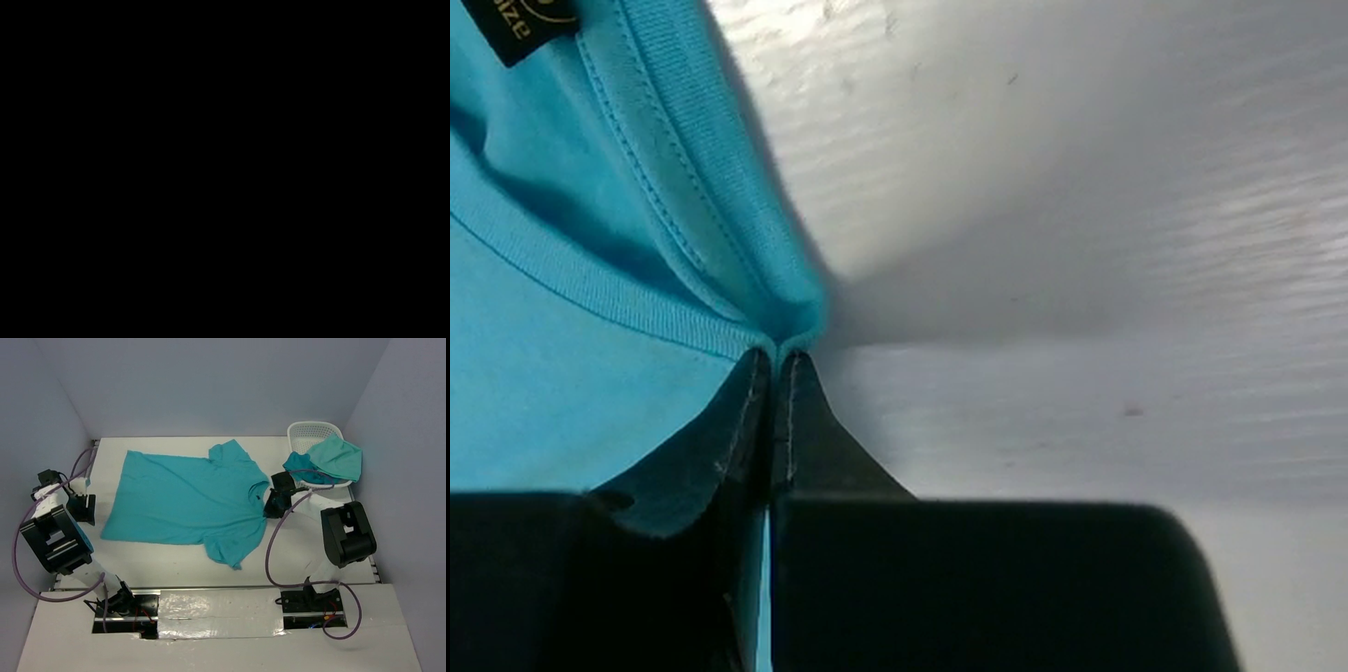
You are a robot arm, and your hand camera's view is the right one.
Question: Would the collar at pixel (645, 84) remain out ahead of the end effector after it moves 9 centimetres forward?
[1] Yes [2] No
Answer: 2

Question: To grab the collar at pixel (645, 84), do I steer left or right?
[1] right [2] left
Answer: 2

